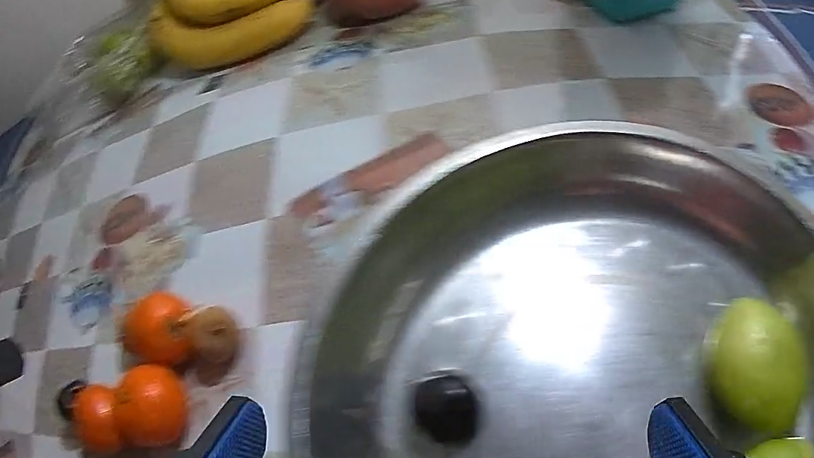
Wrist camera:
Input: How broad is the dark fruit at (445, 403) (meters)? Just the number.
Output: 0.023
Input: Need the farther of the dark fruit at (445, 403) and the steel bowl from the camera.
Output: steel bowl
